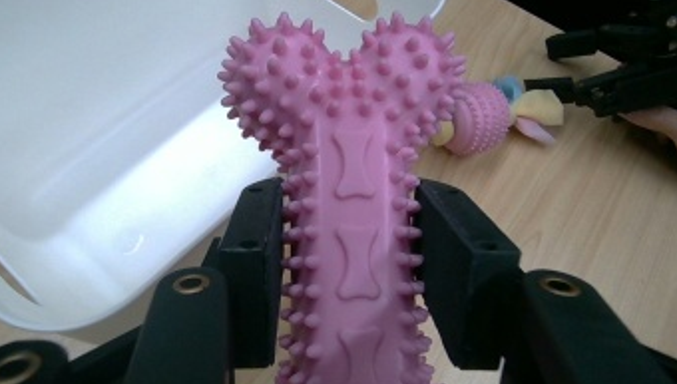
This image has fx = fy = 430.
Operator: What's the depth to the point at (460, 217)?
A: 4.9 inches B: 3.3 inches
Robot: B
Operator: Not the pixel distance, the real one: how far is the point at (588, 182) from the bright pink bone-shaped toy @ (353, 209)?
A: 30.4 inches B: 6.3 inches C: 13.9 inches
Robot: C
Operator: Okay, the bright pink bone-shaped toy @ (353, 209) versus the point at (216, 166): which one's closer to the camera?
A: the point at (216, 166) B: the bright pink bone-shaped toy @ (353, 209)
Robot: B
